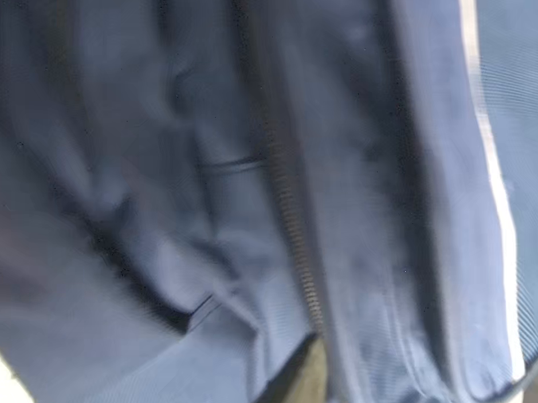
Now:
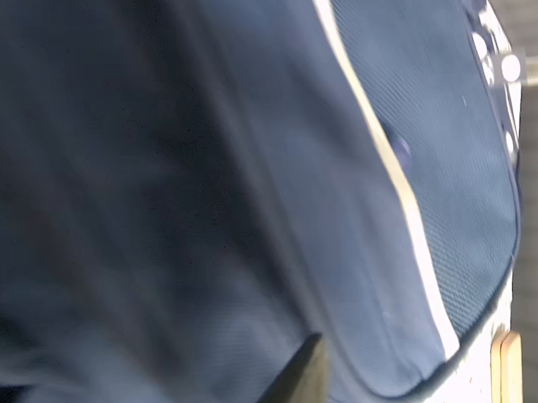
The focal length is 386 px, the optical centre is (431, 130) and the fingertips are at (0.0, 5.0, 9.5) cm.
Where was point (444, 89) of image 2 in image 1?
[536, 140]
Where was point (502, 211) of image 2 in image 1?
out of view
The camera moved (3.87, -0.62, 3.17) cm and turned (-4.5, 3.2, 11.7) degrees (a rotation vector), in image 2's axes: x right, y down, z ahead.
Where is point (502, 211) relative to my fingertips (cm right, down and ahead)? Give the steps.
In image 1: out of view, so can't triangulate
Depth by eye ≈ 24.4 cm
Right of the camera ≈ 4.5 cm
Down from the camera ≈ 4.8 cm
Offset = (right, down, depth) − fingertips = (4.5, 4.8, 24.4) − (0.0, 5.0, 9.5) = (4.5, -0.2, 14.9) cm
If I closed now, would that point be between the fingertips? no
